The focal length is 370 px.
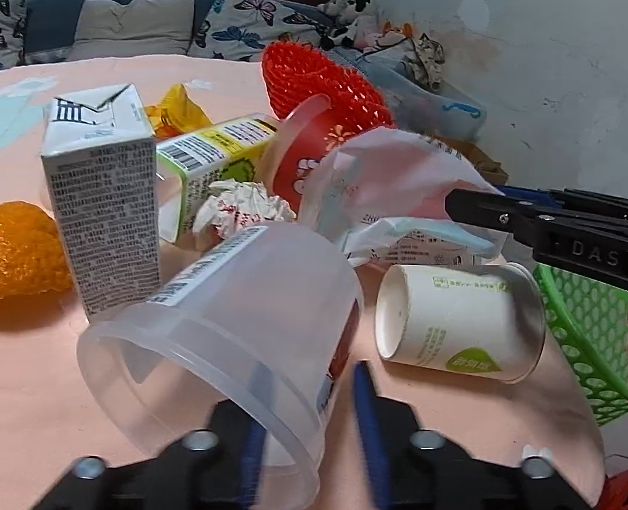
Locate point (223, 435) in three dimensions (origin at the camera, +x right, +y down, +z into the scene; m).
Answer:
(-0.022, 0.043, 0.080)

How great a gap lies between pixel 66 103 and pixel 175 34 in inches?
69.60

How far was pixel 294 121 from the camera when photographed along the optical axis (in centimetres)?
23.5

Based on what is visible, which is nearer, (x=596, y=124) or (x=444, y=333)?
(x=444, y=333)

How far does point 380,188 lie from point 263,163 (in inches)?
3.64

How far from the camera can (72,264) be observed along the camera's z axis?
0.413 feet

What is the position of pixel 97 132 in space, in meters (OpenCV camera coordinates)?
(-0.075, -0.044, 0.109)

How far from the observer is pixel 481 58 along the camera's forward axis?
1166mm

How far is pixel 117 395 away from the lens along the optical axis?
0.128 m

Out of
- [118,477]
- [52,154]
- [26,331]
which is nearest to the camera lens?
[118,477]

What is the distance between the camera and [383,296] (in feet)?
0.694

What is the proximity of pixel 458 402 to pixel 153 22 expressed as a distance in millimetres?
1886

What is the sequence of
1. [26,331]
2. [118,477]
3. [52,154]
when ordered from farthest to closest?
[26,331] > [52,154] > [118,477]

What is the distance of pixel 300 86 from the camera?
0.242 metres

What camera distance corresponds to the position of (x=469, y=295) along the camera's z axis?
179mm

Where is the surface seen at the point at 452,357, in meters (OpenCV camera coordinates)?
(0.073, 0.053, 0.181)

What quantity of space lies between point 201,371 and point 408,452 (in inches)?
1.99

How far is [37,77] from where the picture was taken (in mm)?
398

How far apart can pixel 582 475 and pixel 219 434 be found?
24.9 centimetres

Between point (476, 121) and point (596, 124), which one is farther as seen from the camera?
point (476, 121)

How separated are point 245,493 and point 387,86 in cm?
136.0

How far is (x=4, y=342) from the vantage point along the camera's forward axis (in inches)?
5.55
